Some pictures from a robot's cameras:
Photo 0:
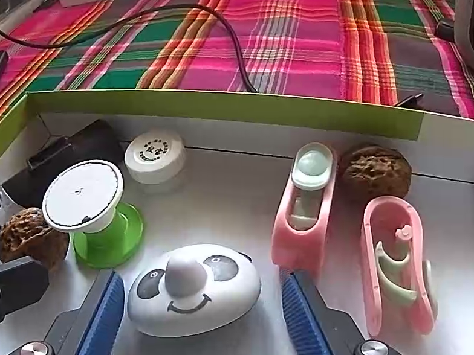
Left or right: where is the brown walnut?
left
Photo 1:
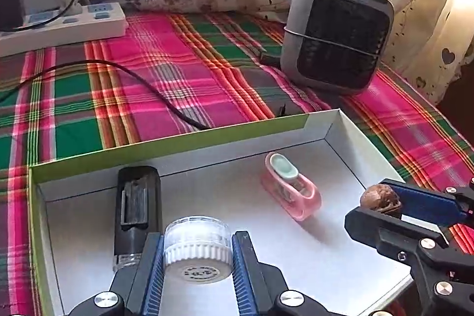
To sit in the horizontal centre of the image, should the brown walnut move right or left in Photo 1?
left
